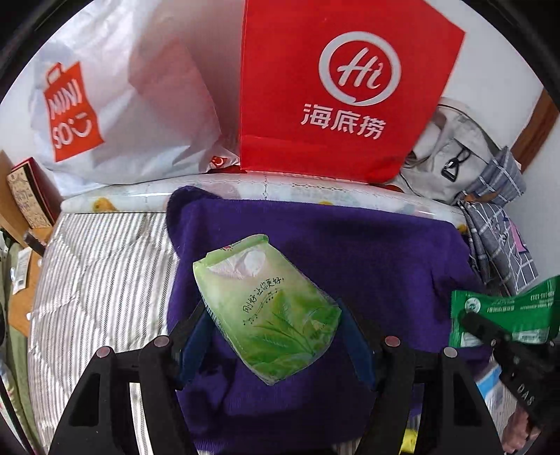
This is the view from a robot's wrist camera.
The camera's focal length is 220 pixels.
Input: Which would the camera see as farther away: the purple cloth at (368, 245) or the red bag at (333, 88)?
Output: The purple cloth sits farther back.
Input: Which would the camera see as farther away: the light green tissue pack at (266, 280) or the striped bed sheet at (102, 266)?
Output: The striped bed sheet sits farther back.
Input: Which would the camera see as farther away: the spot at pixel (258, 76) or the white Miniso bag at (123, 105)?
Output: The spot at pixel (258, 76) sits farther back.
Input: Which would the camera see as farther away: the spot at pixel (357, 154) or the spot at pixel (152, 337)?
Output: The spot at pixel (357, 154) sits farther back.
Input: Which would the camera see as farther away: the spot at pixel (127, 238) or the spot at pixel (118, 299)?
Output: The spot at pixel (127, 238) sits farther back.
Input: Straight-line distance, the striped bed sheet at (102, 266) to the spot at pixel (152, 337)? I need it in m.
Output: Roughly 0.099 m.
